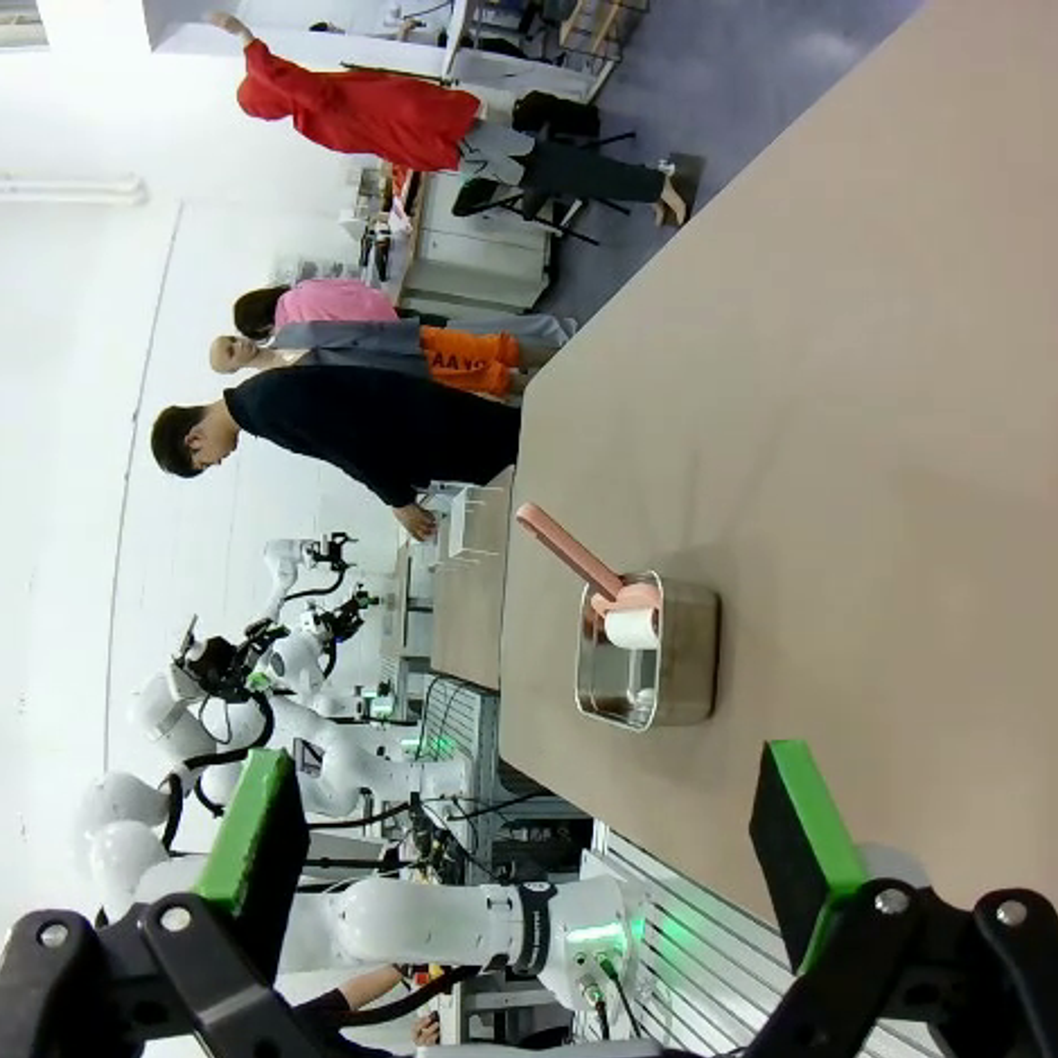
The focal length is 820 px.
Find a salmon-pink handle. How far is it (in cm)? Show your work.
Pixel: (569, 551)
Endpoints: (522, 508), (616, 592)
Span in the image = √((616 - 522)² + (592 - 508)²) = 126 px
Actual span ≈ 10.5 cm
Depth = focal length × actual span / span in the image = 820 × 10.5 / 126 = 68.3 cm
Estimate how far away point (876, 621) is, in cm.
45.2
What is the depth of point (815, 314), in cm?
53.8
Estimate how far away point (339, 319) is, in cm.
361.9
